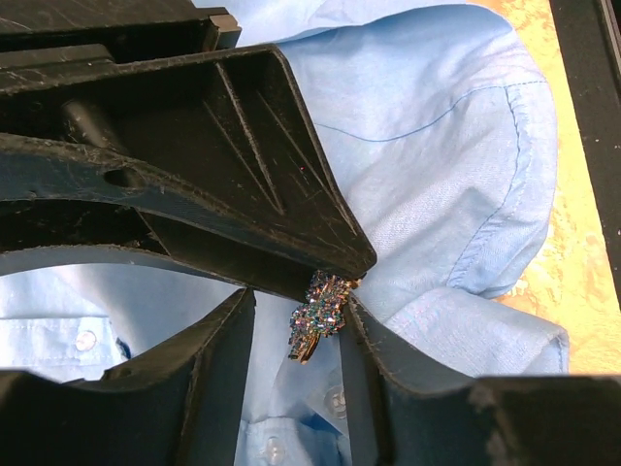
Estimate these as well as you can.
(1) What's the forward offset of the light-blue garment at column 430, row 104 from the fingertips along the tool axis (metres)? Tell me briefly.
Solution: 0.134 m ahead.
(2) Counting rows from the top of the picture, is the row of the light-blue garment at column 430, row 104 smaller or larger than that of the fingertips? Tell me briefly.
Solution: The row number is smaller for the light-blue garment at column 430, row 104.
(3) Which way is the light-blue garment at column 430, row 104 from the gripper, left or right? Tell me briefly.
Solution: Right, judging by the image.
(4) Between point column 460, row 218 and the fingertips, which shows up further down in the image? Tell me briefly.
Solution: The fingertips are further down in the image.
